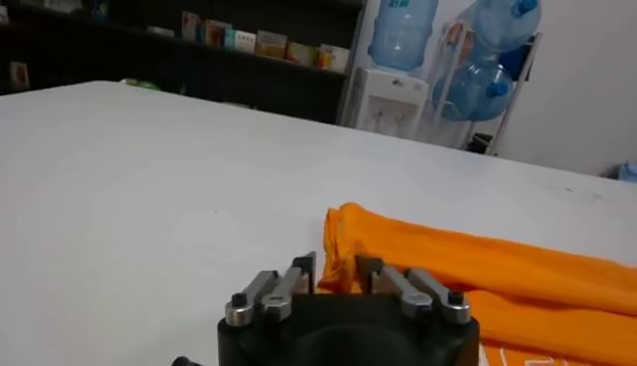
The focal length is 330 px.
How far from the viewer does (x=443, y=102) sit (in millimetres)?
1539

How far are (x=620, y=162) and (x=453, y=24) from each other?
1.47 metres

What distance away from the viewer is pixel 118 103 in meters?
0.49

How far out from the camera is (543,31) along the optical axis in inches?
67.31

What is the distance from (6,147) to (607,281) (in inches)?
20.96

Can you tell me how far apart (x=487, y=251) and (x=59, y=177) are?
1.179ft

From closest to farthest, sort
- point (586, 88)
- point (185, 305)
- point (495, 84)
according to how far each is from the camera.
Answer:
1. point (185, 305)
2. point (495, 84)
3. point (586, 88)

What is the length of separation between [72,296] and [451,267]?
0.772 ft

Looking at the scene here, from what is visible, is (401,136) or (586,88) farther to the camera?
(586,88)

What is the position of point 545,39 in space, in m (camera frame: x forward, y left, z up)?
(1.725, -1.205, 0.790)

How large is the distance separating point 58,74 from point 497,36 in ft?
6.95

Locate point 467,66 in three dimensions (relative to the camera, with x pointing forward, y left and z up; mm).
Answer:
(1517, -690, 568)

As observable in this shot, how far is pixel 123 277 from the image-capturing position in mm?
184

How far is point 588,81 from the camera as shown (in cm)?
181.4

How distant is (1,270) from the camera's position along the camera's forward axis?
6.80 inches

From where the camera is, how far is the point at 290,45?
1619mm

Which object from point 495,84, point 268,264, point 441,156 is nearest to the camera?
point 268,264

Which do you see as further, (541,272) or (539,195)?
(539,195)

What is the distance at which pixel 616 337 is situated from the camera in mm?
207

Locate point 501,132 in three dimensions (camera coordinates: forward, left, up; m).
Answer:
(1.570, -0.877, 0.267)

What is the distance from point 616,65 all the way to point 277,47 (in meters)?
1.84

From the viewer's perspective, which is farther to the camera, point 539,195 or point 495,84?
point 495,84

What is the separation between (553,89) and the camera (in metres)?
1.83
